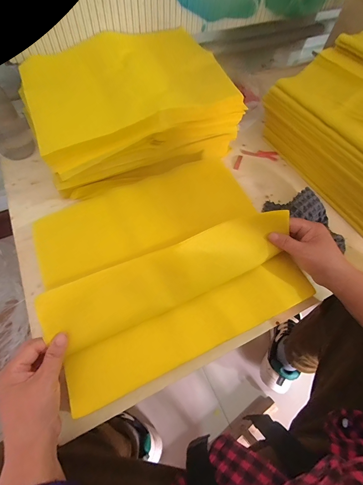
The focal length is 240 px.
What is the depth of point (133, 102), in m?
0.42
